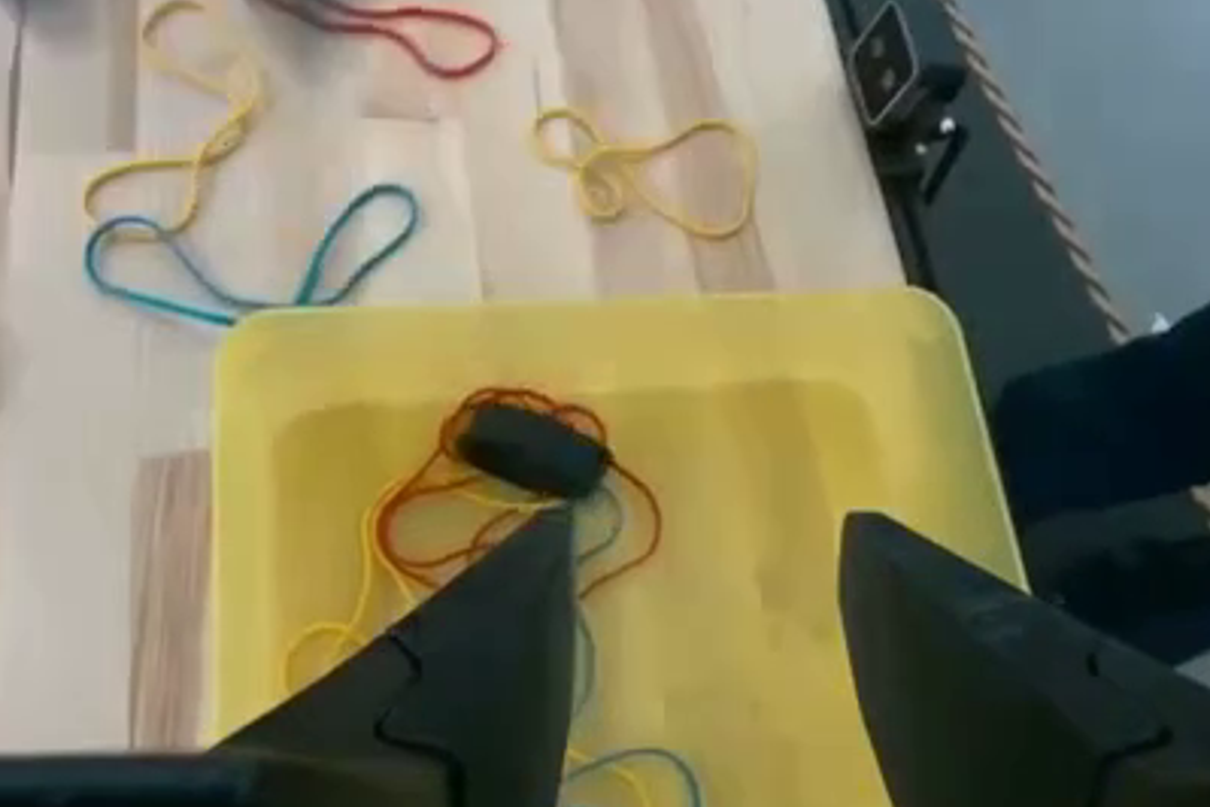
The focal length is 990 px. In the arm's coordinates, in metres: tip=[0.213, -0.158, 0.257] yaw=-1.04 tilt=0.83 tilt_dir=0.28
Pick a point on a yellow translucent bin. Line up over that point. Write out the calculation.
Yellow translucent bin: pixel (786, 401)
Going straight down, the gripper lands at: (461, 756)
Gap right in the image ≈ 0.123 m
Gap up in the image ≈ 0.139 m
Image right, in the arm's axes = (cos(yaw), sin(yaw)) = (cos(-1.04), sin(-1.04)) = (0.506, -0.862)
Image up, in the arm's axes = (-sin(yaw), cos(yaw)) = (0.862, 0.506)
Move = gap right × image right + gap up × image up = 0.123 × (0.506, -0.862) + 0.139 × (0.862, 0.506) = (0.182, -0.036) m
Goal = tip + move = (0.213, -0.158) + (0.182, -0.036) = (0.395, -0.194) m
Distance to move = √(0.182² + (-0.036)²) = 0.186 m
Lined up before moving (within 0.02 m)? 0.186 ≥ 0.02, so no
